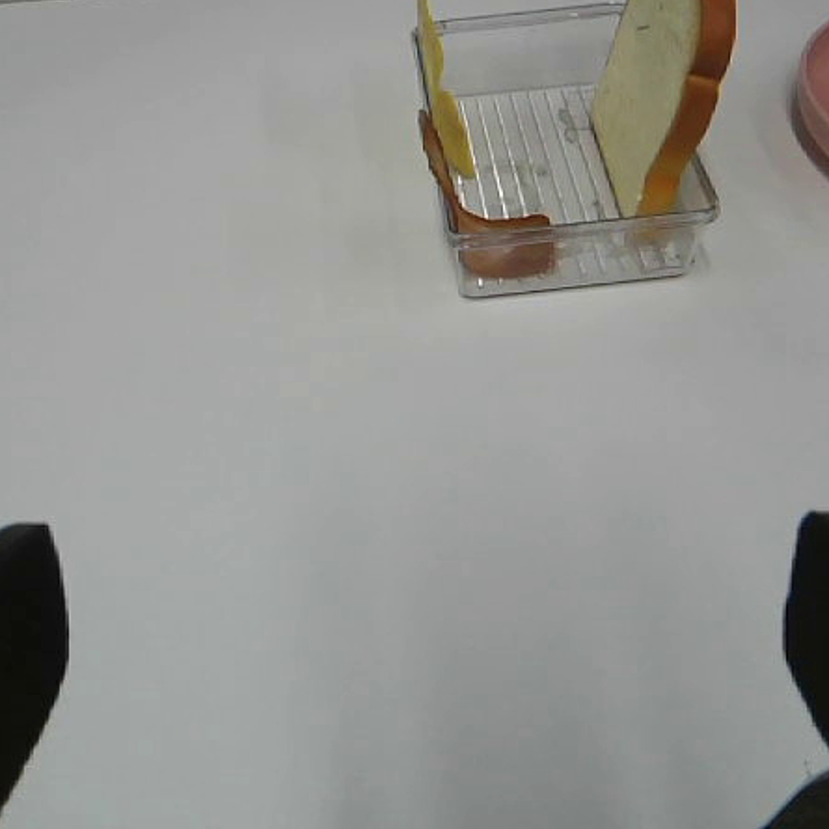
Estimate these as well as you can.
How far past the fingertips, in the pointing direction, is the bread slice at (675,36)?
0.361 m

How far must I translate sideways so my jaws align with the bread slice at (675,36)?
0.125 m right

